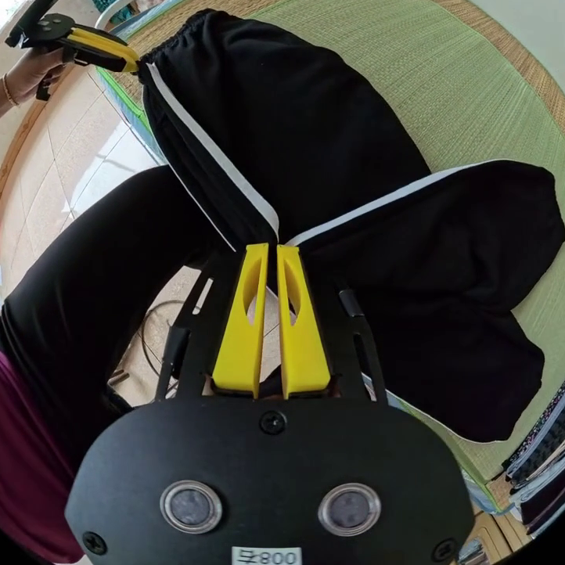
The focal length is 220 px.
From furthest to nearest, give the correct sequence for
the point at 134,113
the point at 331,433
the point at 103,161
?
1. the point at 103,161
2. the point at 134,113
3. the point at 331,433

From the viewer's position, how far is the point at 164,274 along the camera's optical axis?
0.352 meters

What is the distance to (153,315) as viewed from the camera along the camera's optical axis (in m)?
1.104

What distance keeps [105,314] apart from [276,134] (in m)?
0.380

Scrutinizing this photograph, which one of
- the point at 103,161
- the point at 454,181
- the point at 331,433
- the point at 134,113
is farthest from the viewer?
the point at 103,161

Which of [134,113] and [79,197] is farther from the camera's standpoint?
[79,197]

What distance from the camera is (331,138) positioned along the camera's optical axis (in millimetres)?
249

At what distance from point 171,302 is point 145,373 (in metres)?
0.506

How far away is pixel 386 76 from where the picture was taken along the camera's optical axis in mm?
260

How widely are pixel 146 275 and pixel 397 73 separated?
58.7 cm

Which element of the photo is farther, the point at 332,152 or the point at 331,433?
the point at 332,152

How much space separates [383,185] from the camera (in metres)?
0.250

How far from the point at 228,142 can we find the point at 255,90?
102mm

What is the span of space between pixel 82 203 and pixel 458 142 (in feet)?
6.244

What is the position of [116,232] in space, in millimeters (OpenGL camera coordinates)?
(-253, 68, -270)

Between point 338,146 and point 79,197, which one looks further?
point 79,197

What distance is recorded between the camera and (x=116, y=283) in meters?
0.284

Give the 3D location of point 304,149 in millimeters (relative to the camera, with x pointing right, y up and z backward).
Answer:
(32, 177, -258)

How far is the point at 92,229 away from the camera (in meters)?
0.249

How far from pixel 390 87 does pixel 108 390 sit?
818 mm

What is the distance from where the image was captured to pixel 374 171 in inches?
9.85

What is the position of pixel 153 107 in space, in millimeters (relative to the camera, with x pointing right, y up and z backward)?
(-239, 316, -278)

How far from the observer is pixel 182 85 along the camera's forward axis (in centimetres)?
25.9
